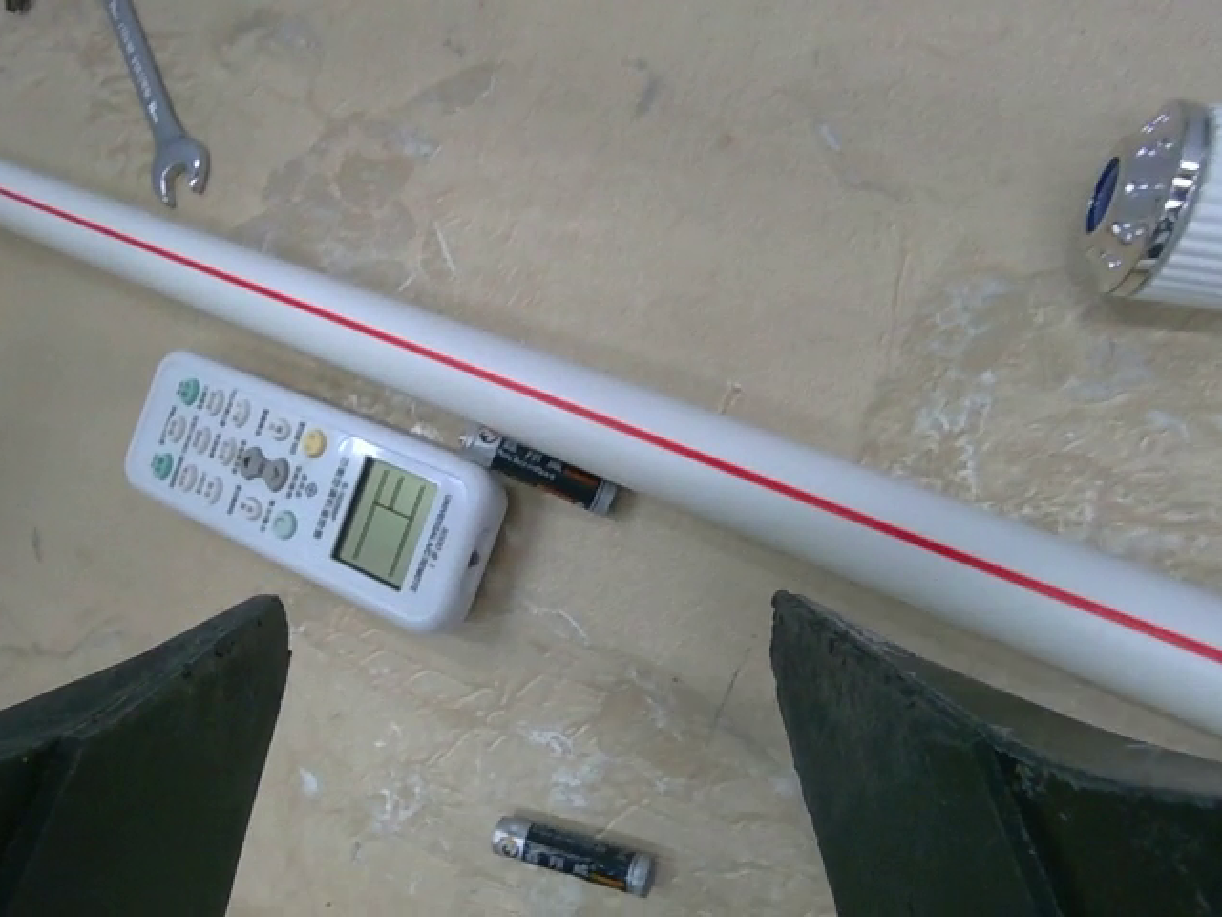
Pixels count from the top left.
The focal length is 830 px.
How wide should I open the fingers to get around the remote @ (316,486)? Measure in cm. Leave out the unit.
4.8
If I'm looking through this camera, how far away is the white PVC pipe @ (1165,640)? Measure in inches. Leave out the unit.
5.9
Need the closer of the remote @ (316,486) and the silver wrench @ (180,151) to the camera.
remote
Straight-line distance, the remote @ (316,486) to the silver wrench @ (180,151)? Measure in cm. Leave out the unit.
15.4
